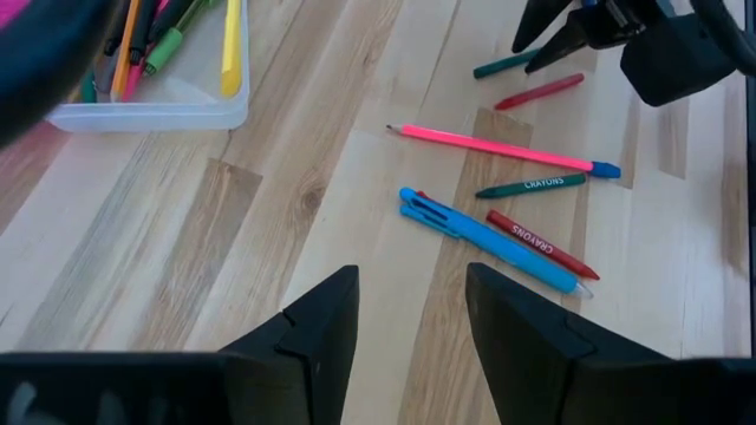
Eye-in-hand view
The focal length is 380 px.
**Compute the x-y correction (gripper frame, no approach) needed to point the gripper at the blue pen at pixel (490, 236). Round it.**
Right by 6 centimetres / down by 5 centimetres.

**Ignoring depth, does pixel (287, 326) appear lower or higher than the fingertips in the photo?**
Lower.

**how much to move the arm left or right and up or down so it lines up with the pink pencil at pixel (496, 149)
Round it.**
Right by 8 centimetres / up by 0 centimetres.

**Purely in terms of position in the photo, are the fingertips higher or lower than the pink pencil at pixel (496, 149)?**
Lower.

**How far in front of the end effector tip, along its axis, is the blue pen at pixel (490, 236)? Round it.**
14 centimetres.

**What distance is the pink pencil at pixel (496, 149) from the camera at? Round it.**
29 centimetres.

